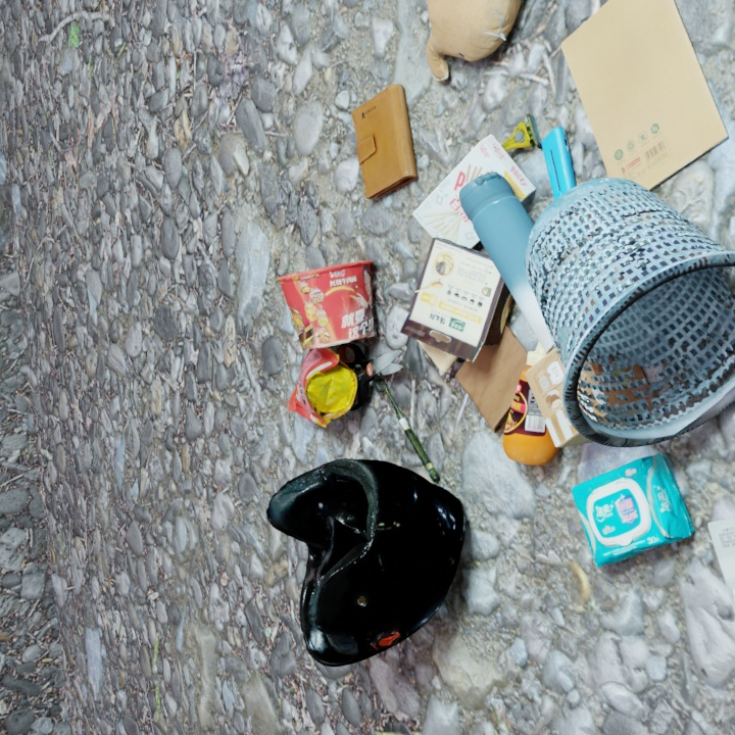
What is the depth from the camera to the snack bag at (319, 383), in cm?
141.3
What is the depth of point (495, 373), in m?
1.155
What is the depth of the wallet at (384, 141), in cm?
129.4
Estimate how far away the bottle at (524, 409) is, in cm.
108.9
